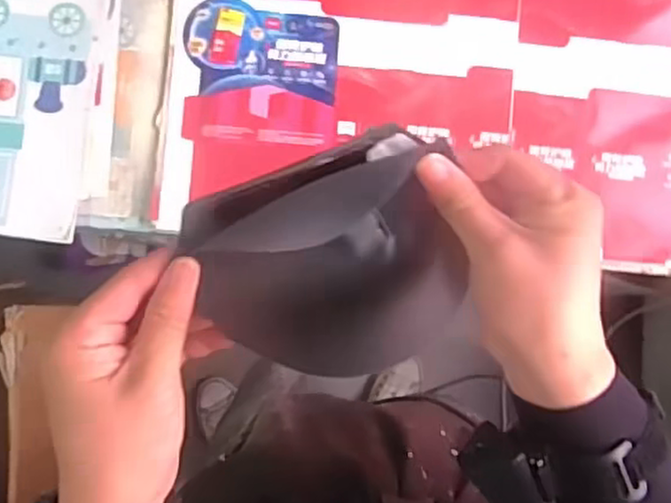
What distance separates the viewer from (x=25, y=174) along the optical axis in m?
0.78

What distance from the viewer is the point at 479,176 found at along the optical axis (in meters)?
0.36

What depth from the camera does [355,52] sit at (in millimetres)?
809

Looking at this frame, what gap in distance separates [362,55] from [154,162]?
26.7cm

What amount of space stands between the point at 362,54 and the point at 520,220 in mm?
506

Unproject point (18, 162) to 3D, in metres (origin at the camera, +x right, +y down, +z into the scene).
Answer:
(-0.350, -0.098, 0.777)

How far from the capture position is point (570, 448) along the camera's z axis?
38.8 cm

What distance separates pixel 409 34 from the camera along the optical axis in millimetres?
819

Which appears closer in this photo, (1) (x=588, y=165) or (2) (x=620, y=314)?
(1) (x=588, y=165)

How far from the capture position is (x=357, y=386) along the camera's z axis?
1.59 m

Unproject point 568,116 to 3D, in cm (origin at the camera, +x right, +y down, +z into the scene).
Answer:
(27.4, -15.9, 82.1)

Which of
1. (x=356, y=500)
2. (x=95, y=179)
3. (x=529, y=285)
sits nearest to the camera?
(x=529, y=285)

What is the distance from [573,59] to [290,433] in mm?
563

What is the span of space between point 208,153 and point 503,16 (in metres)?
0.38

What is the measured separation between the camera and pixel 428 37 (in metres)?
0.82

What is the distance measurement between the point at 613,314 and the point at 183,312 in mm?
1585

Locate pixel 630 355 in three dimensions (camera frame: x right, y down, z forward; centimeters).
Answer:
(72.7, 25.6, 172.1)

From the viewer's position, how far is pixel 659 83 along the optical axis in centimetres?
83.2

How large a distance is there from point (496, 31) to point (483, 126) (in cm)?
11.4

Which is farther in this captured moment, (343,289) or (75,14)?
(75,14)

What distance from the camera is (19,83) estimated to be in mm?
787

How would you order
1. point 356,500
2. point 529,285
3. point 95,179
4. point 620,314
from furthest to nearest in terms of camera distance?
point 620,314 > point 95,179 > point 356,500 > point 529,285

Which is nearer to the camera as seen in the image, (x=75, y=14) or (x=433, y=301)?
(x=433, y=301)
